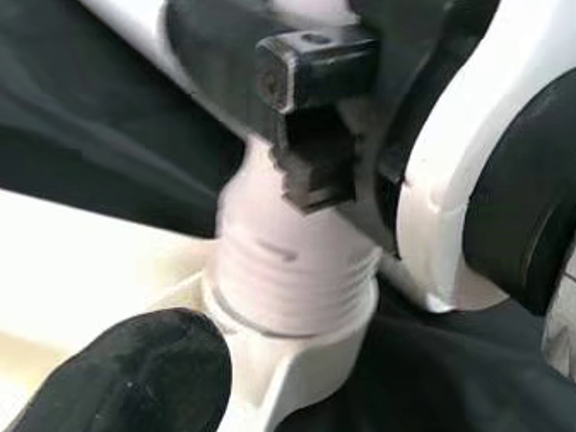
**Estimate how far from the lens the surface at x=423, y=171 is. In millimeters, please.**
117 mm

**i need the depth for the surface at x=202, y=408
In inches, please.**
3.6 in

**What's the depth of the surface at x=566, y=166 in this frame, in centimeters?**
10.4 cm

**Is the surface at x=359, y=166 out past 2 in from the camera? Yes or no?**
yes

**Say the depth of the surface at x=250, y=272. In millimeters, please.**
204 mm

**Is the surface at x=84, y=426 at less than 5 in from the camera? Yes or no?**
yes

